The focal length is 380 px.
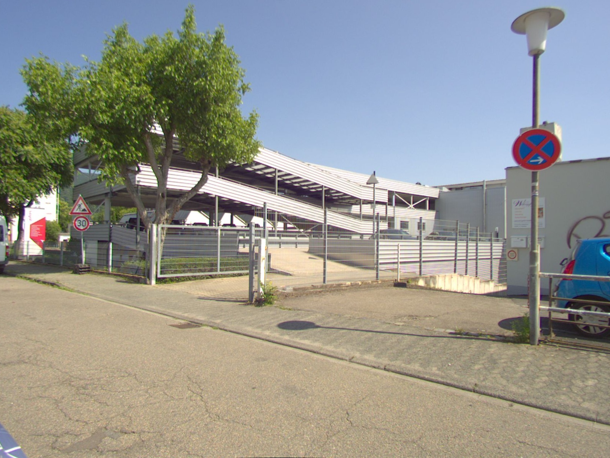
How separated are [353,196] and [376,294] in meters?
24.0

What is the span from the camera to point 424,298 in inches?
379

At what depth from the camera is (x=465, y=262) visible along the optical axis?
52.4 ft

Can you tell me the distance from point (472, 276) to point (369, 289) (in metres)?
7.39

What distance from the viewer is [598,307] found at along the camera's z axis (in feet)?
17.8

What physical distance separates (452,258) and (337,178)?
1840cm

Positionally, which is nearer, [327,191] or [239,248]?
[239,248]

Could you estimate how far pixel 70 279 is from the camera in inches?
504

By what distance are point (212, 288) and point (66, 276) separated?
266 inches

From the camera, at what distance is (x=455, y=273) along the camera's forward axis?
50.9 ft

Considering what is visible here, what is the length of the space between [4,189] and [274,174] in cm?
1993

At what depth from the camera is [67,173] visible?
32.4 m

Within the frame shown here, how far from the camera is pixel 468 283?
52.4 feet

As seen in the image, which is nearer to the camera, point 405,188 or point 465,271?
point 465,271

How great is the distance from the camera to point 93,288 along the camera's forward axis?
11.4m

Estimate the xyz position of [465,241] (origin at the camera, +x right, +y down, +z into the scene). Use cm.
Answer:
(652, 47, 1592)

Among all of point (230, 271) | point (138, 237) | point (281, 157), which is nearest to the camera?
point (230, 271)

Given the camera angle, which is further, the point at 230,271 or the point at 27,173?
the point at 27,173

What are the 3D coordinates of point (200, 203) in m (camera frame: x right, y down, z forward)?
(-7.60, -1.81, 27.34)

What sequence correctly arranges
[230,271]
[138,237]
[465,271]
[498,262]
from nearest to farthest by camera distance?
[230,271], [465,271], [498,262], [138,237]

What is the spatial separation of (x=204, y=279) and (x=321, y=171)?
19653 mm

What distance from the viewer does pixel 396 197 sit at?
51.5m

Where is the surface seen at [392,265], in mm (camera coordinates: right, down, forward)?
(2857, 1165, 12610)
